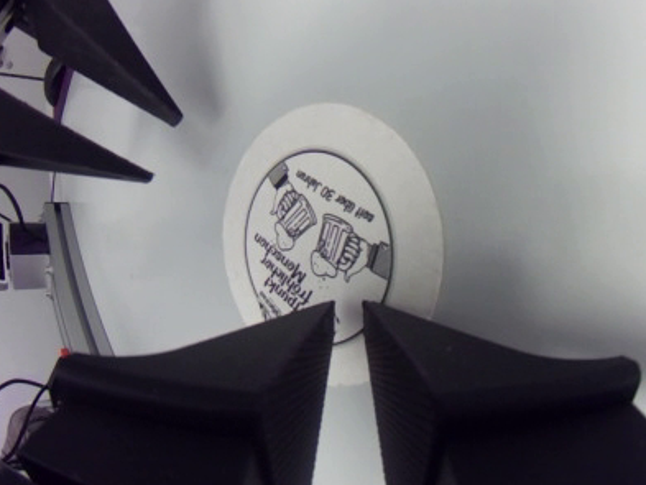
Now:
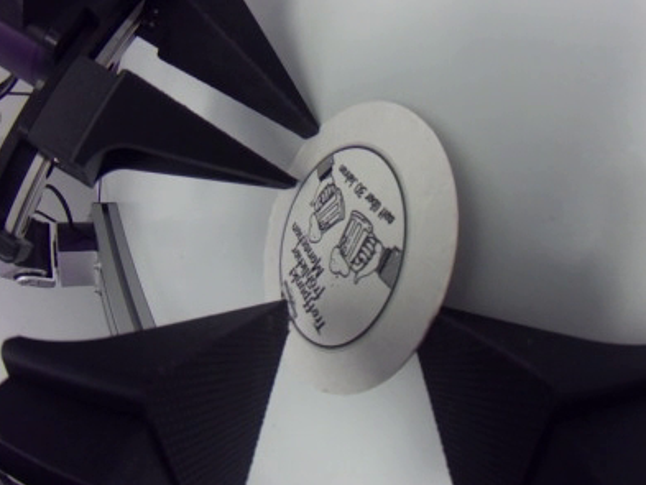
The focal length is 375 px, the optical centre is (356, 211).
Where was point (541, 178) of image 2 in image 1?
[506, 262]
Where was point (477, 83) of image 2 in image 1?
[448, 150]
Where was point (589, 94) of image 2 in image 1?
[568, 181]
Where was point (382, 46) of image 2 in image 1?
[347, 91]
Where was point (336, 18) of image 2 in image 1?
[300, 49]
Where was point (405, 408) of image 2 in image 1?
[356, 454]
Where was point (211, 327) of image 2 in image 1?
on the gripper
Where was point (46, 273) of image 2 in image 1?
out of view
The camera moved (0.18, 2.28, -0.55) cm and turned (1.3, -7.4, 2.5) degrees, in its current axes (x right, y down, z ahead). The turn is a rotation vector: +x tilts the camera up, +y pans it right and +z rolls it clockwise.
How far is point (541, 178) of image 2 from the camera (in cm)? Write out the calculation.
Match in image 1: (506, 262)
Lens distortion: too large to triangulate
Estimated depth ~ 9.3 cm
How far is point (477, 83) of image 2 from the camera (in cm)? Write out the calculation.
Match in image 1: (448, 150)
Lens distortion: too large to triangulate
Estimated depth ~ 10.5 cm
